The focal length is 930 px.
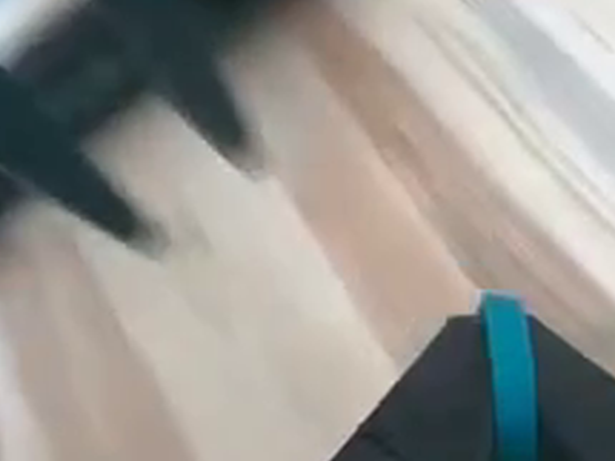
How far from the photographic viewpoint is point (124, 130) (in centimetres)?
50.0

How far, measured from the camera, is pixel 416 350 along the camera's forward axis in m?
0.354

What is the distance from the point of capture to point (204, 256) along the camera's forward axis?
43.2 cm

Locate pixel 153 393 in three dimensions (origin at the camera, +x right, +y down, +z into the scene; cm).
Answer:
(-6.5, 7.0, 41.3)

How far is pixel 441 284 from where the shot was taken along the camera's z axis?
0.360 m

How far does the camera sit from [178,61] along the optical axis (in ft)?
0.388

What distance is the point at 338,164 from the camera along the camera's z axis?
414 mm

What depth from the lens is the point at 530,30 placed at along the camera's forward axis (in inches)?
15.33

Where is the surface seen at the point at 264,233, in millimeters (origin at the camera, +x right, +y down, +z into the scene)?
(-18, 1, 419)

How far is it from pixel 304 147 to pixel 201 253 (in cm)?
6.8

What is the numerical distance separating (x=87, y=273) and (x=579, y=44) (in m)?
0.257

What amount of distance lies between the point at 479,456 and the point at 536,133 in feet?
1.020

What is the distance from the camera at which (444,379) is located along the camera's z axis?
86 mm

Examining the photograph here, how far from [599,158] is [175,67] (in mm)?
262
